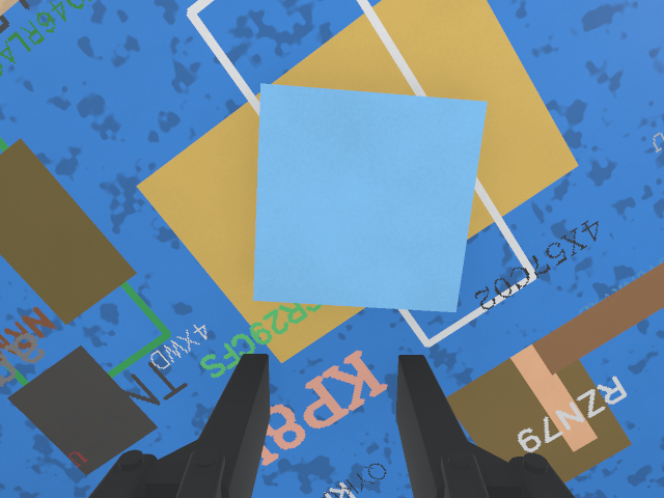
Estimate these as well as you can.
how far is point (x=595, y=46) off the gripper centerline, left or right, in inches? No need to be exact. I'd say 3 in to the right.
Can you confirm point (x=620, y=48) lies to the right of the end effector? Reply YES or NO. YES
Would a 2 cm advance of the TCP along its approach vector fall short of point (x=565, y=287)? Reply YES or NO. NO
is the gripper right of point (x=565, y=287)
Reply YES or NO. NO
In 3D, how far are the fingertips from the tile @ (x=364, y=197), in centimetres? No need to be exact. 6 cm away.
